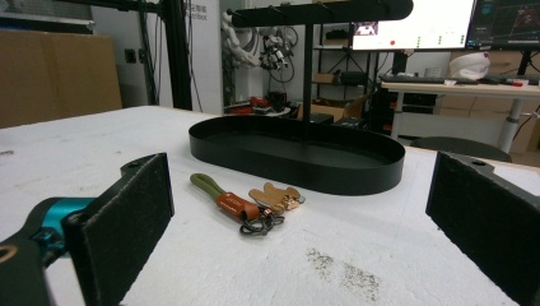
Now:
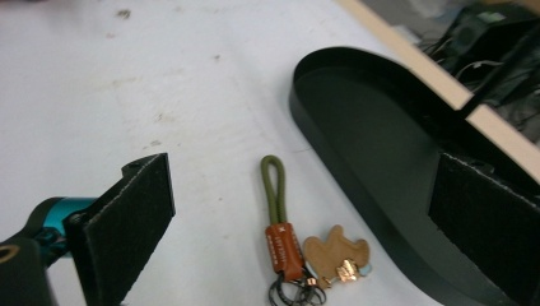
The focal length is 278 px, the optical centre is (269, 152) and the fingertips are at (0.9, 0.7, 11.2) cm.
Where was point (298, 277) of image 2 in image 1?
[256, 215]
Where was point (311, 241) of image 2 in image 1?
[253, 191]
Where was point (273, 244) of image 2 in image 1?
[226, 203]
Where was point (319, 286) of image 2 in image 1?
[274, 211]
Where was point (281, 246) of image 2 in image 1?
[233, 200]
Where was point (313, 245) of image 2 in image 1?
[256, 192]
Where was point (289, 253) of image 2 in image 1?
[241, 201]
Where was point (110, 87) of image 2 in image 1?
[12, 189]
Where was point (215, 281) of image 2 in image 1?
[192, 244]
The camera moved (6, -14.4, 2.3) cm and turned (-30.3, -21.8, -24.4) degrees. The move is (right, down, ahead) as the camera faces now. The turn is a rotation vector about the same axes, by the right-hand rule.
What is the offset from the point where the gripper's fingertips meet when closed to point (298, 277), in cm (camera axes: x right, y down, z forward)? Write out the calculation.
Same point in image 1: (256, 215)
Lens distortion: small
With the camera's turn undone = (256, 215) rotated by (30.3, 21.8, 24.4) degrees = (372, 79)
Parallax in y = 79 - 277 = -198 px
Pixels from centre = 79 - 152 = -73 px
Depth = (focal length * move down - pixels from centre * move ahead) / parallax = (278 * (-14.4) - (-73) * 2.3) / (-198) = (-4003.2 - (-167.9)) / (-198) = -3835.3 / (-198) = 19.4 cm
Right of the camera = (x - centre x) * depth / focal length = (298 - 269) * 19.4 / 278 = 2.0 cm
Down from the camera = (y - centre y) * depth / focal length = (277 - 152) * 19.4 / 278 = 8.7 cm
From the fingertips = (right, down, depth) - fingertips = (2.0, 8.7, 19.4) - (0.9, 0.7, 11.2) = (1.1, 8.0, 8.2) cm
Between the fingers? no
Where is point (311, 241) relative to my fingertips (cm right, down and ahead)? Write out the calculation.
Same point in image 1: (253, 191)
Lens distortion: small
With the camera's turn undone = (253, 191) rotated by (30.3, 21.8, 24.4) degrees = (382, 53)
Parallax in y = 53 - 241 = -188 px
Pixels from centre = 53 - 152 = -99 px
Depth = (focal length * move down - pixels from centre * move ahead) / parallax = (278 * (-14.4) - (-99) * 2.3) / (-188) = (-4003.2 - (-227.7)) / (-188) = -3775.5 / (-188) = 20.1 cm
Right of the camera = (x - centre x) * depth / focal length = (311 - 269) * 20.1 / 278 = 3.0 cm
Down from the camera = (y - centre y) * depth / focal length = (241 - 152) * 20.1 / 278 = 6.4 cm
From the fingertips = (right, down, depth) - fingertips = (3.0, 6.4, 20.1) - (0.9, 0.7, 11.2) = (2.1, 5.7, 8.9) cm
Between the fingers? no
